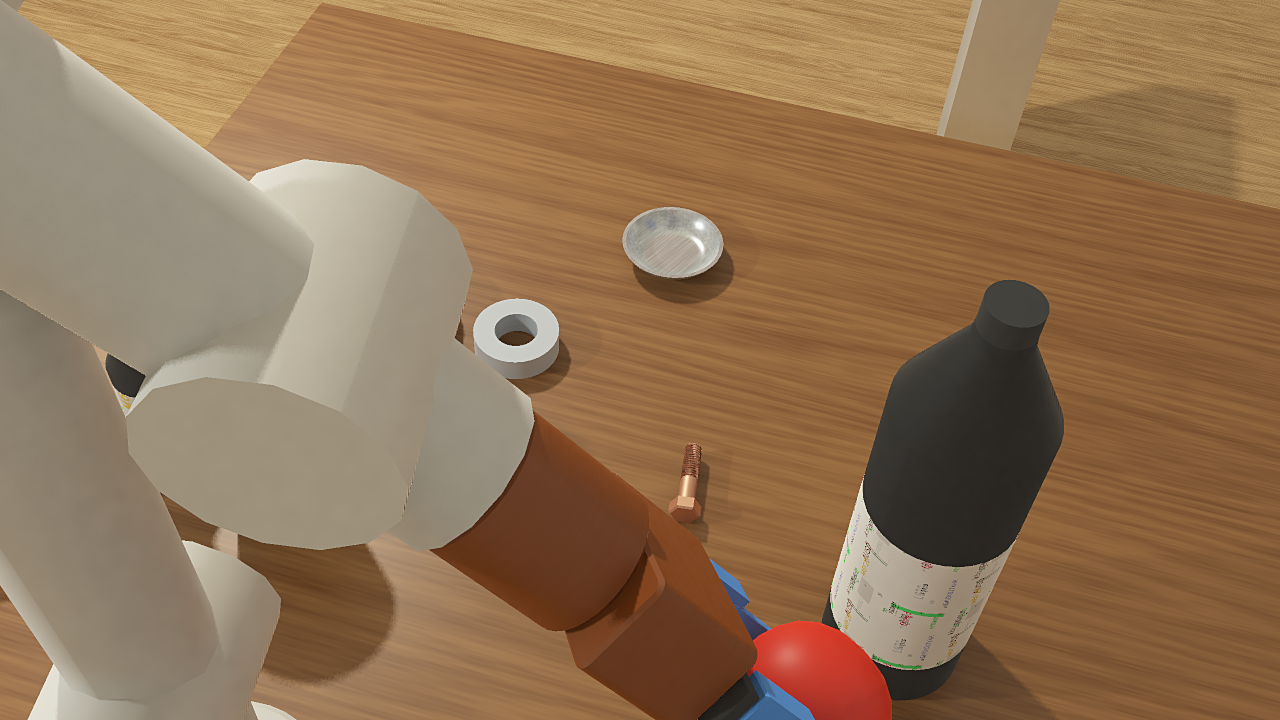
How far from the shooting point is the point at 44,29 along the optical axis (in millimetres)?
2585

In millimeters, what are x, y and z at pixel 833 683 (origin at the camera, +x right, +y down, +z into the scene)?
(78, 130, 524)

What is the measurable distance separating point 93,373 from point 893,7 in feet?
8.30

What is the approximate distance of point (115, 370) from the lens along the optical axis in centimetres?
83.4

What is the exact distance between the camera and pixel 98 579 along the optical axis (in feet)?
1.61

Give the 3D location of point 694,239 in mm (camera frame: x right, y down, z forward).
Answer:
(44, -97, 1057)

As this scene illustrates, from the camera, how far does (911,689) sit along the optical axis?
79.5 centimetres

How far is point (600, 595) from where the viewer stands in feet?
1.53

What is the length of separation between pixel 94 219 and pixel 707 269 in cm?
69.3

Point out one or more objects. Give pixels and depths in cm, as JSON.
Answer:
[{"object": "bowl", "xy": [672, 242], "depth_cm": 105.4}]

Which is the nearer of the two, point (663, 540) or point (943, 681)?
point (663, 540)

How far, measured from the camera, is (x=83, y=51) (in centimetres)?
254.5

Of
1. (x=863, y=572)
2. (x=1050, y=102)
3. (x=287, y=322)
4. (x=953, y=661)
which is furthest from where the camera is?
(x=1050, y=102)

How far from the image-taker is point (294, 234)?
401 millimetres

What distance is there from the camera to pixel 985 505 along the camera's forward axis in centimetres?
64.5

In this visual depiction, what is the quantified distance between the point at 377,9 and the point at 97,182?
2447mm

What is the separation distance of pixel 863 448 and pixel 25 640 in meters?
0.56

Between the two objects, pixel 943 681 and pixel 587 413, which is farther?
pixel 587 413
